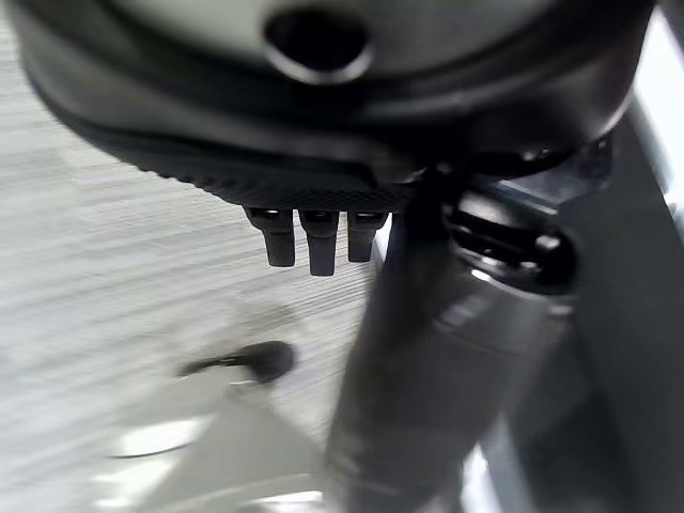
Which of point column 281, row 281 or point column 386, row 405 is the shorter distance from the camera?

Closer: point column 386, row 405

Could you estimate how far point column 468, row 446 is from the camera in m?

0.088 metres.

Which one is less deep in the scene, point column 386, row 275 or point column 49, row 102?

Point column 49, row 102 is in front.

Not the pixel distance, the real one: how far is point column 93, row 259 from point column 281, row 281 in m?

It comes to 0.308 metres.

